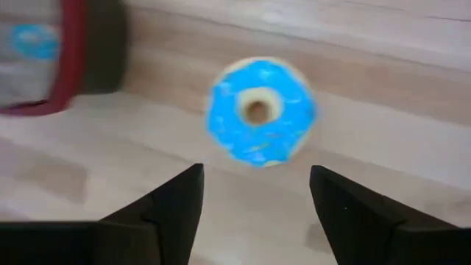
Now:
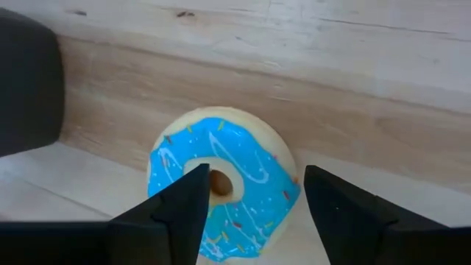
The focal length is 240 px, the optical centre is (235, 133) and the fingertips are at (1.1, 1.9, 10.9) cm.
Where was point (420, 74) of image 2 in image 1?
[399, 38]
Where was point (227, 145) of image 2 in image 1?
[273, 78]
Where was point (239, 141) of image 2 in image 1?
[283, 75]
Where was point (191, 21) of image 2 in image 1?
out of view
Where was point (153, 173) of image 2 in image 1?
[215, 101]
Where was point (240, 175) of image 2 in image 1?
[281, 99]
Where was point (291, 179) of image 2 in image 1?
[315, 104]
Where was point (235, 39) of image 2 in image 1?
[275, 12]
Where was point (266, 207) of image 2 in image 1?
[297, 121]
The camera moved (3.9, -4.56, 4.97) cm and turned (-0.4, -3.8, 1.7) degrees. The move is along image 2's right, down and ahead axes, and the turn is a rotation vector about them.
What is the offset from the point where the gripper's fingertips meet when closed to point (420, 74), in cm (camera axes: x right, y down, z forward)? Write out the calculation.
In image 1: (399, 38)
Lens distortion: small
Without the rotation = (399, 38) rotated by (0.4, 3.8, -1.7) degrees = (421, 26)
Parallax in y = 26 - 74 = -48 px
Pixels from centre = 26 - 133 = -107 px
Depth = (focal length * move down - pixels from centre * move ahead) / parallax = (240 * (-4.56) - (-107) * 4.97) / (-48) = (-1094.4 - (-531.79)) / (-48) = -562.61 / (-48) = 11.7 cm
Right of the camera = (x - centre x) * depth / focal length = (420 - 235) * 11.7 / 240 = 9.0 cm
Down from the camera = (y - centre y) * depth / focal length = (74 - 133) * 11.7 / 240 = -2.9 cm
Offset = (right, down, depth) - fingertips = (9.0, -2.9, 11.7) - (1.1, 1.9, 10.9) = (7.9, -4.8, 0.8) cm
Between the fingers? no
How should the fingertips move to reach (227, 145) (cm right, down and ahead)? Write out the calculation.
In image 1: (273, 78)
Lens distortion: small
Without the rotation = (273, 78) rotated by (0.4, 3.8, -1.7) degrees = (288, 74)
Parallax in y = 74 - 145 = -71 px
Pixels from centre = 74 - 133 = -59 px
Depth = (focal length * move down - pixels from centre * move ahead) / parallax = (240 * (-4.56) - (-59) * 4.97) / (-71) = (-1094.4 - (-293.23)) / (-71) = -801.17 / (-71) = 11.3 cm
Right of the camera = (x - centre x) * depth / focal length = (227 - 235) * 11.3 / 240 = -0.4 cm
Down from the camera = (y - centre y) * depth / focal length = (145 - 133) * 11.3 / 240 = 0.6 cm
Offset = (right, down, depth) - fingertips = (-0.4, 0.6, 11.3) - (1.1, 1.9, 10.9) = (-1.5, -1.3, 0.4) cm
Between the fingers? maybe
